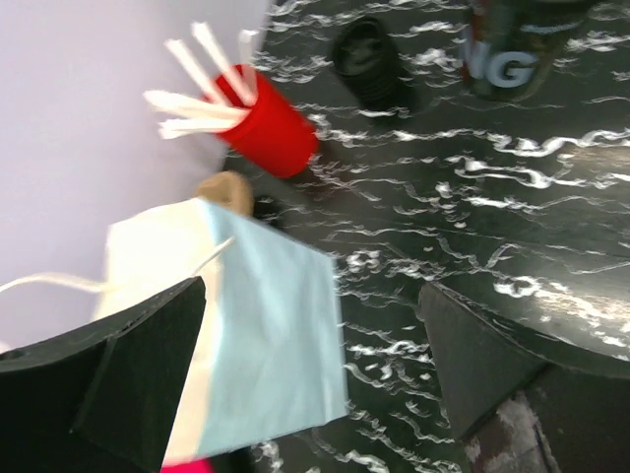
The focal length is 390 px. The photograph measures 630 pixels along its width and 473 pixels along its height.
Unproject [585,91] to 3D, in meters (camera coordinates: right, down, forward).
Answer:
(0.316, -0.175, 0.447)

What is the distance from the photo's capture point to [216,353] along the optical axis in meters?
0.283

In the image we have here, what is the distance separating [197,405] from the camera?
270 millimetres

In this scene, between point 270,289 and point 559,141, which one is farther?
point 559,141

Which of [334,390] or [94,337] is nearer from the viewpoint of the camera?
[94,337]

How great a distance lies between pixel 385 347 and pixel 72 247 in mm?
440

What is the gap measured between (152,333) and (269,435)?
27.6cm

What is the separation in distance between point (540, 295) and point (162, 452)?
42.2cm

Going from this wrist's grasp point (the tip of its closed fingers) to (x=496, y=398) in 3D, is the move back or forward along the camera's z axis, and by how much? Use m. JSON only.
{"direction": "back", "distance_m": 0.061}

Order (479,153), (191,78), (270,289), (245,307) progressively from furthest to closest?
(191,78) → (479,153) → (270,289) → (245,307)

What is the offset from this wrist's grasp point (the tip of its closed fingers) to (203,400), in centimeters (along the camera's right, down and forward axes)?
(-7.8, 9.4, 12.1)

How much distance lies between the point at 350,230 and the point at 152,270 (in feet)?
0.948

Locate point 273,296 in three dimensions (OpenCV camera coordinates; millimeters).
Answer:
(-42, 55, 377)

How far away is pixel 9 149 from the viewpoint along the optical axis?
0.444 metres

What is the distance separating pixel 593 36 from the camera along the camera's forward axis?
458mm

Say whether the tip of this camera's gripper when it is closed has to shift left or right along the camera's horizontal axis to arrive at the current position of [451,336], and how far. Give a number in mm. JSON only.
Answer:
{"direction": "right", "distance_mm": 43}

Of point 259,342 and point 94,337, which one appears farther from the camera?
point 259,342

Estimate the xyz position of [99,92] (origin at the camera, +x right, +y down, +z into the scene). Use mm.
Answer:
(-296, -202, 519)

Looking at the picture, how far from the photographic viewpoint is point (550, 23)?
0.225m

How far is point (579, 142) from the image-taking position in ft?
1.433

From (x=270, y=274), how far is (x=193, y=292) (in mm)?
246

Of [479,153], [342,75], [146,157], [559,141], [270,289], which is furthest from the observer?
[146,157]

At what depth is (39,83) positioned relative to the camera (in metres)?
0.460

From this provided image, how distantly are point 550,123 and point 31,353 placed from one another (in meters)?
0.535

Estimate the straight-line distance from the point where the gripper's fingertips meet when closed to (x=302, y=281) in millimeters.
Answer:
301

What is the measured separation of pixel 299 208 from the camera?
23.80 inches

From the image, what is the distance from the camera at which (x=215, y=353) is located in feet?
0.928
